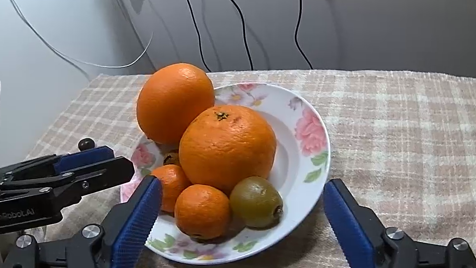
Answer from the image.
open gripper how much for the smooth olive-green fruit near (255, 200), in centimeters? The true width of the smooth olive-green fruit near (255, 200) is 3.5 cm.
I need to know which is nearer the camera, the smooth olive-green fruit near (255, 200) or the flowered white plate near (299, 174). Out of the smooth olive-green fruit near (255, 200) and the flowered white plate near (299, 174), closest to the camera is the smooth olive-green fruit.
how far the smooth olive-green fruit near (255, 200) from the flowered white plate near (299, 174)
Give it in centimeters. The estimated distance from the flowered white plate near (299, 174) to the smooth olive-green fruit near (255, 200) is 4.7 cm.
